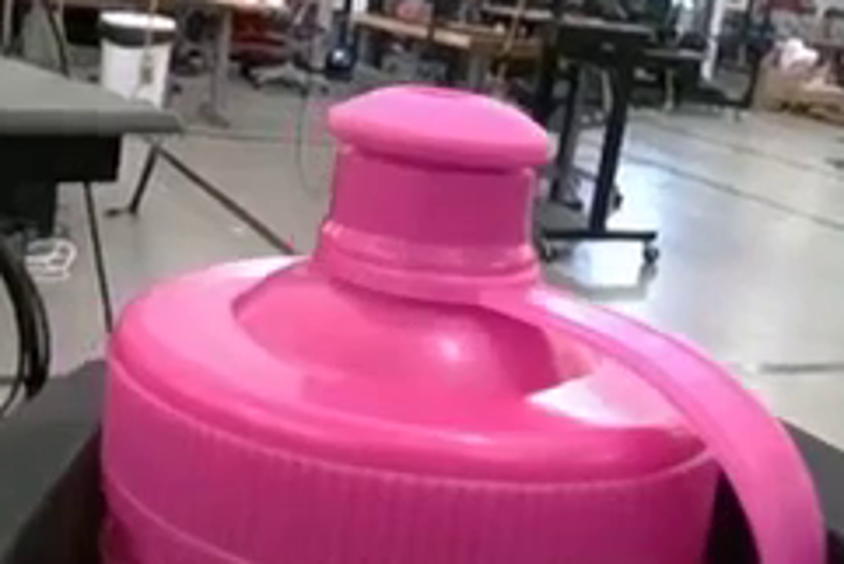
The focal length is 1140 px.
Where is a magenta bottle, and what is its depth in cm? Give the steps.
Location: (425, 450)
Endpoints: (103, 462), (800, 462)
Size in pixels = 800 − 103 = 697 px
Actual size ≈ 4.8 cm
Distance = focal length × actual size ÷ size in pixels = 1140 × 4.8 ÷ 697 = 7.9 cm
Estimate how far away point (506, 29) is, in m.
4.93
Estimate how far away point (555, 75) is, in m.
4.96
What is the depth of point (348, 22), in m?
5.92
